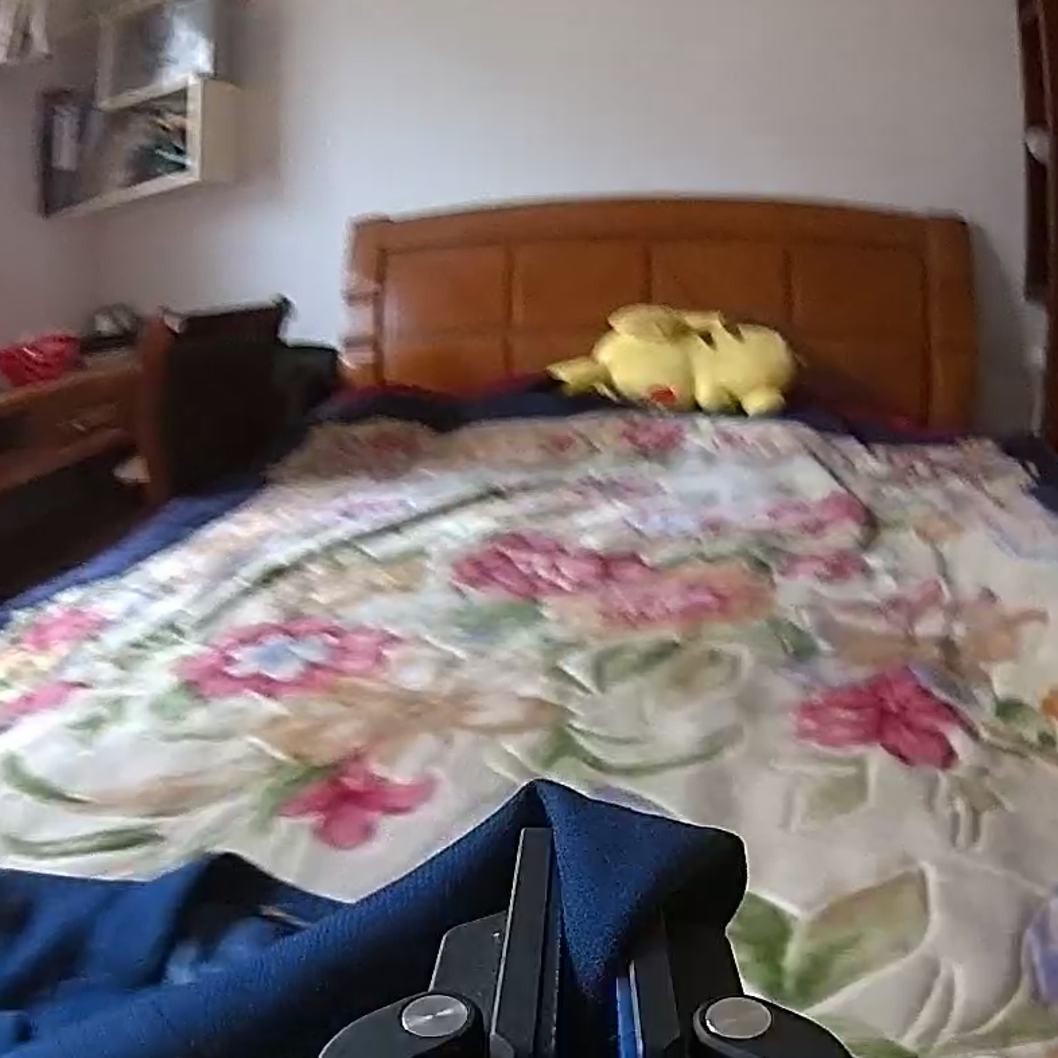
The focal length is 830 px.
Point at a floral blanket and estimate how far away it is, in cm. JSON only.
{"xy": [1033, 810], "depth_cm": 45.6}
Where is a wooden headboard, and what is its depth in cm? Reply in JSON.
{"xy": [479, 295], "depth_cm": 177.2}
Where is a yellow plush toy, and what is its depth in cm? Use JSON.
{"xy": [658, 356], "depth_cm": 155.4}
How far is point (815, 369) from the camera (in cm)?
168.1
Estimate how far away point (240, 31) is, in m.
1.62
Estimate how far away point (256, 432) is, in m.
1.57
